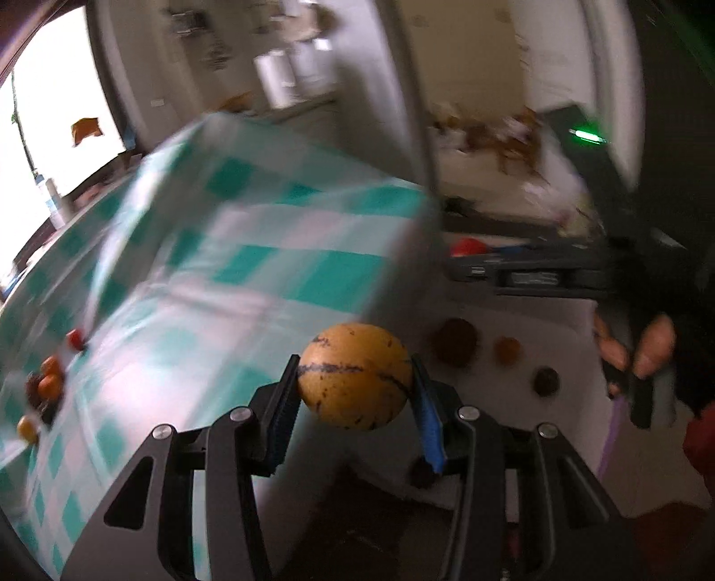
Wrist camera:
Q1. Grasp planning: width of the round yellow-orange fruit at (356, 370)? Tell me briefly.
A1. Approximately 43 mm.

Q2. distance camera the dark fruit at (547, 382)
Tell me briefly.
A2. Looks like 284 mm.

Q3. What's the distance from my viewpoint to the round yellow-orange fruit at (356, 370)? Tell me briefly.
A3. Roughly 90 mm from the viewpoint.

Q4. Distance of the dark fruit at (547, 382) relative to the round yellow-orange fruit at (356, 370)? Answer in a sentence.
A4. I get 330 mm.

